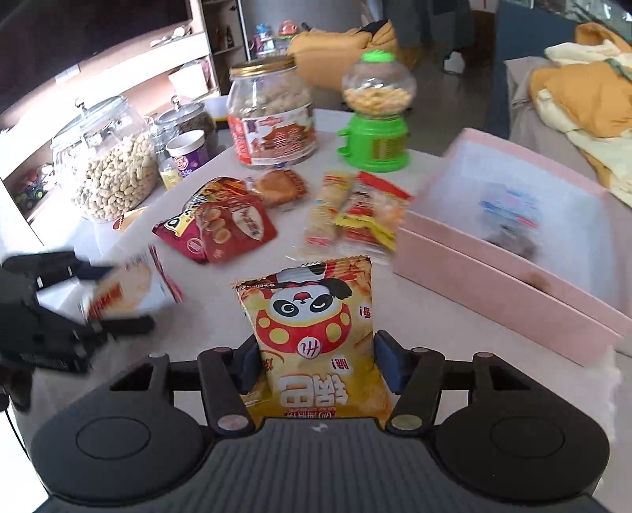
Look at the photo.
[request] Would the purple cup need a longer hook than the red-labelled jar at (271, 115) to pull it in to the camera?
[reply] yes
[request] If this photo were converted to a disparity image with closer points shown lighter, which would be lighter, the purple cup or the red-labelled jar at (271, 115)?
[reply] the red-labelled jar
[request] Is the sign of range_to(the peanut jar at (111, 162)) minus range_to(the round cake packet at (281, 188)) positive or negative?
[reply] positive
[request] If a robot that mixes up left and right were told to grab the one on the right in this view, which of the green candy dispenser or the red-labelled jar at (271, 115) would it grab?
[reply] the red-labelled jar
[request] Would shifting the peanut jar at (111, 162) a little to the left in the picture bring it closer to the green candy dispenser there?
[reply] no
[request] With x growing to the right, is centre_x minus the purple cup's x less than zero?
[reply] no
